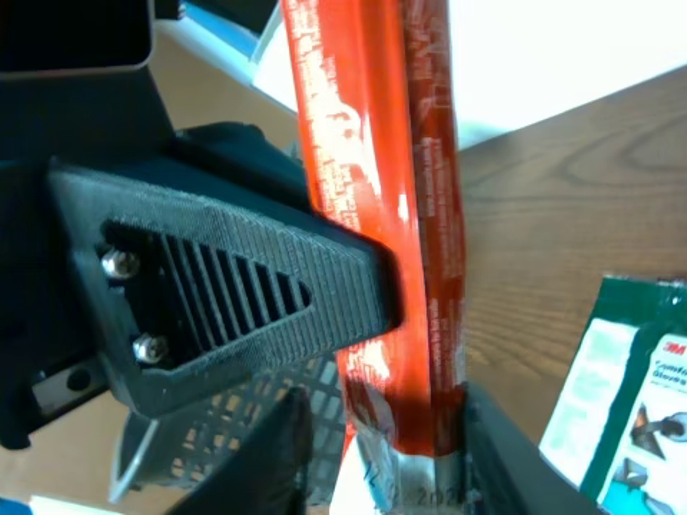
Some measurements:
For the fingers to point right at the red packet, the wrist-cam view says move up.
